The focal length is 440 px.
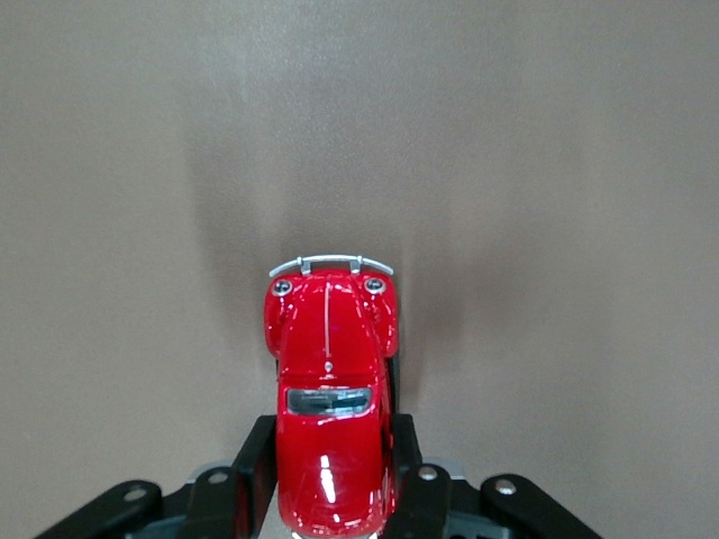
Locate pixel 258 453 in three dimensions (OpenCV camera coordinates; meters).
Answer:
(-0.032, 0.055, 0.134)

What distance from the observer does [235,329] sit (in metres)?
0.162

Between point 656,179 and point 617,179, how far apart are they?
0.53 inches

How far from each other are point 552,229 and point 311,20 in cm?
10.8

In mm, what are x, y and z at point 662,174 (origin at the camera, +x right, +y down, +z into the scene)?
(103, -35, 149)

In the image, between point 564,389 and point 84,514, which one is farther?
point 564,389

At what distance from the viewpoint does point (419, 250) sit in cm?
15.6

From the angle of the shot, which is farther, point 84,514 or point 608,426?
point 608,426

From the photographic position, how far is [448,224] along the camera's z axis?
0.504 feet

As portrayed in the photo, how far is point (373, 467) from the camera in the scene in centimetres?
13.4

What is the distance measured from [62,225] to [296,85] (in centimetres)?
9.8

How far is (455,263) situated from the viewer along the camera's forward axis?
15.6 centimetres

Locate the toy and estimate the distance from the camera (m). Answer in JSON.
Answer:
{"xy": [329, 349], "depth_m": 0.134}

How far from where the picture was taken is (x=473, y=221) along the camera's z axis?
0.153 meters

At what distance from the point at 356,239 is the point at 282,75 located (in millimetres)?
61

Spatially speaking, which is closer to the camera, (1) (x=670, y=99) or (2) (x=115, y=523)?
(2) (x=115, y=523)

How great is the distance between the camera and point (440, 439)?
168mm

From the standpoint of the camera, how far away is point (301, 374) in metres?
0.133
